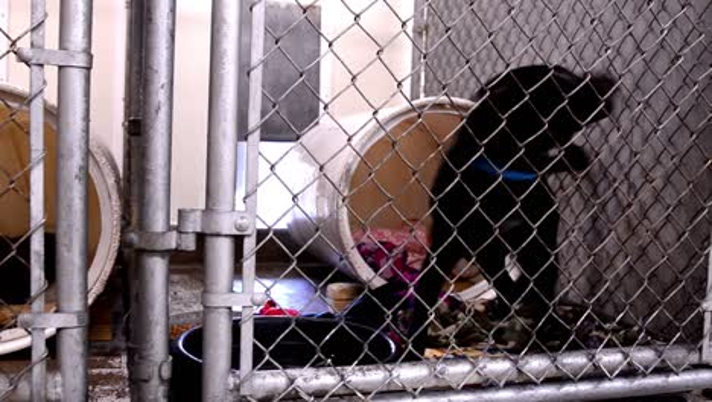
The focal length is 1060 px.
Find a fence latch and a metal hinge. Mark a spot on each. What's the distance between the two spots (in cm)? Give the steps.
Fence latch: pixel (215, 223), depth ≈ 166.6 cm
Metal hinge: pixel (55, 58), depth ≈ 161.7 cm
Offset in the image plane ≈ 34.7 cm
Depth offset = 166.6 - 161.7 = 4.9 cm
Straight-line distance = √(offset in the image plane² + depth offset²) = √(34.7² + 4.9²) = 35.0 cm
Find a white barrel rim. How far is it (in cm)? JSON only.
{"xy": [362, 146], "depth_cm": 262.6}
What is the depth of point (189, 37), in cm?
374.3
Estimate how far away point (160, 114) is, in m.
1.657
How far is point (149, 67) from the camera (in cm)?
165.6
